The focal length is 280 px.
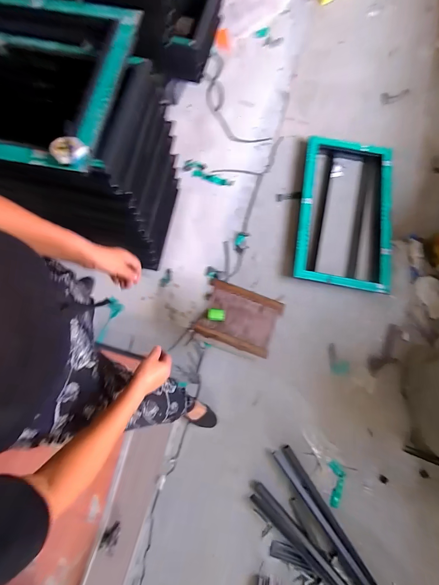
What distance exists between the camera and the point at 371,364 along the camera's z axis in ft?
4.53

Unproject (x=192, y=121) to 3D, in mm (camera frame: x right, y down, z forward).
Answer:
(-168, -1053, 1724)

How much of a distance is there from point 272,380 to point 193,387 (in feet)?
1.28

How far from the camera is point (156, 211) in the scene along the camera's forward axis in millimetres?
1186

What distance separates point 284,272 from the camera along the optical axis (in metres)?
1.46

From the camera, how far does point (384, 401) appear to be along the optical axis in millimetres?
1324

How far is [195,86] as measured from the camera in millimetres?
1695

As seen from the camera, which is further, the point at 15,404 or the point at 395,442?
the point at 395,442

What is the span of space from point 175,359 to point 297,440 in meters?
0.68

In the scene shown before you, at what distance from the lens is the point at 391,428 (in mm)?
1311

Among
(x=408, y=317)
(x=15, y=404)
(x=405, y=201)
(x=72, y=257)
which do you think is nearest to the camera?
(x=15, y=404)

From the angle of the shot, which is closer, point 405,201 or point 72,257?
point 72,257

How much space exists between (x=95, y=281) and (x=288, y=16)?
2.23 metres

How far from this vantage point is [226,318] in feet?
3.81

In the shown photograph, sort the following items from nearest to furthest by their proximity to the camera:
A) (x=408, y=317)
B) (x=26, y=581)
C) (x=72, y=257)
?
(x=72, y=257)
(x=26, y=581)
(x=408, y=317)

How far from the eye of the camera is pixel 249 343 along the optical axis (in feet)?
3.69

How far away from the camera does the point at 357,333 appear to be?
1422 mm

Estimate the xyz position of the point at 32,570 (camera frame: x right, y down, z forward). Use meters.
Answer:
(-0.729, 1.084, 1.090)

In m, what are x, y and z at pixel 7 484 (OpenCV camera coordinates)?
(-0.244, 0.222, 0.323)

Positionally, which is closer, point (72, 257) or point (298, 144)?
point (72, 257)

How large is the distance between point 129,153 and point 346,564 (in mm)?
1848

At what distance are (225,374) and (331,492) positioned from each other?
0.69 metres

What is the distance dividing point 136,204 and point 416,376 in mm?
1421
